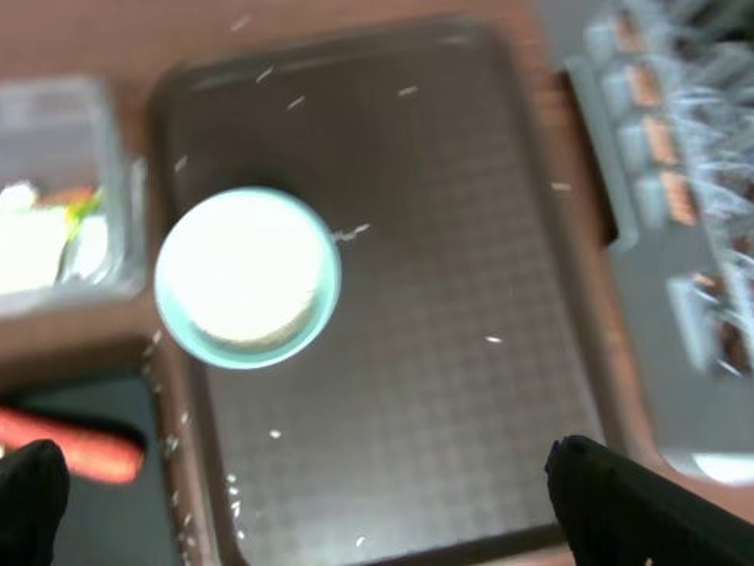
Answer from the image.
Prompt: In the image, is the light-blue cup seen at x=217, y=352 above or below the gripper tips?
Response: In the image, the light-blue cup seen at x=217, y=352 is above the gripper tips.

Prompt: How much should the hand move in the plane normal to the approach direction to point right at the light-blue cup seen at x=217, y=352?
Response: It's 6.3 cm left and 12.5 cm down in the gripper's frame.

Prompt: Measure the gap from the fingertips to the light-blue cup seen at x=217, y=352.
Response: The fingertips are 26.4 cm from the light-blue cup.

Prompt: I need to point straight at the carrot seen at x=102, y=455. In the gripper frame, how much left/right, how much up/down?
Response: The alignment correction needed for the carrot seen at x=102, y=455 in the end effector's frame is 13.8 cm left and 18.0 cm down.

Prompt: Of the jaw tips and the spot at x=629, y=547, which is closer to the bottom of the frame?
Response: The spot at x=629, y=547 is nearer the bottom of the frame than the jaw tips.

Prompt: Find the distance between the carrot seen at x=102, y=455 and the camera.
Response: Approximately 33.9 cm.

